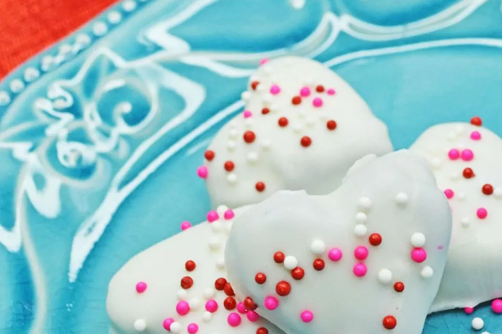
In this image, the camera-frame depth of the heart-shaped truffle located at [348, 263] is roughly 25.2 cm.
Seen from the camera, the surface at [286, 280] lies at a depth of 25.1 cm.
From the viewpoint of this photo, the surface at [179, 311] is 25.8 cm away.
